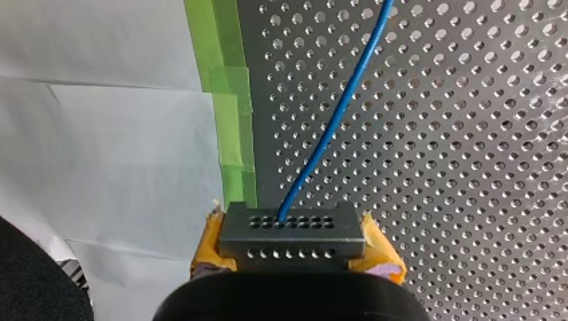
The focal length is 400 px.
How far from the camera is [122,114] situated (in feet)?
1.474

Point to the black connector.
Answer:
[292, 228]

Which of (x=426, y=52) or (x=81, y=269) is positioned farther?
(x=81, y=269)

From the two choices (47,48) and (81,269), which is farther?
(81,269)

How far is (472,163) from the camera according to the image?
383 mm

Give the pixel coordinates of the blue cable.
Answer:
(335,121)

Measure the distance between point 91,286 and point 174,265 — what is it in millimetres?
193

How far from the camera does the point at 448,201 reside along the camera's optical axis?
406 millimetres

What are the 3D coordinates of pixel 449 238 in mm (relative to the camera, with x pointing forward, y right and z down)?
(426, 173, 71)

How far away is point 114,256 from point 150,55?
0.325 m

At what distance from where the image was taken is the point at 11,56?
453mm

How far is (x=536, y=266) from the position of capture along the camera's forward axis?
42.0 cm

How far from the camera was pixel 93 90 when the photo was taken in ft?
1.446

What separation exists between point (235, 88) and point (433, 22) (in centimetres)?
18.8

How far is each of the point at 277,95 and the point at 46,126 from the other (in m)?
0.295

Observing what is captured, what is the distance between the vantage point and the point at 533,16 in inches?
12.40

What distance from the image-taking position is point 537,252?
41.1cm

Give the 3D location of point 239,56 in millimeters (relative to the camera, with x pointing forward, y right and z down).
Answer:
(383, -44, -109)

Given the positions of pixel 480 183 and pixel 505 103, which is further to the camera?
pixel 480 183
